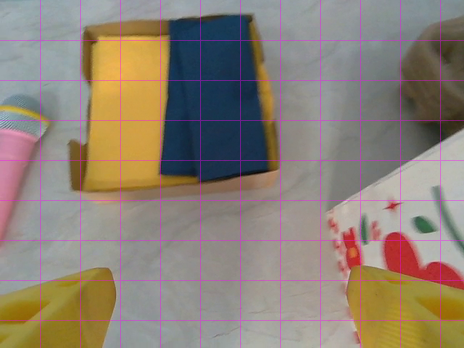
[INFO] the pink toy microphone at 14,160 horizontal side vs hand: left
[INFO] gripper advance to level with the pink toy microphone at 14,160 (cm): 22.1
